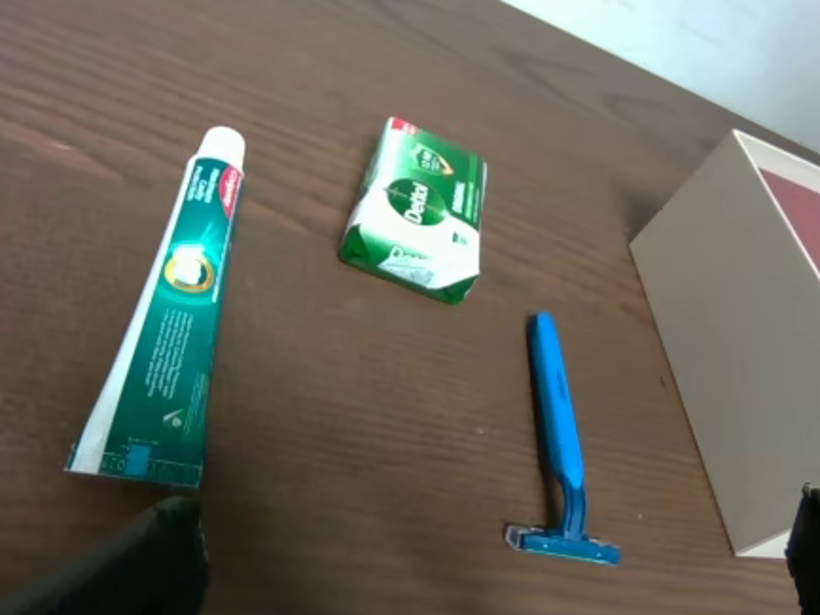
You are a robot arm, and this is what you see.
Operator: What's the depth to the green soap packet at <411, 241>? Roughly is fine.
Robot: The green soap packet at <411, 241> sits about 10 in away.
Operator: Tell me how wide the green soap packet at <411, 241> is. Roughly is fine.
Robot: Approximately 2 in.
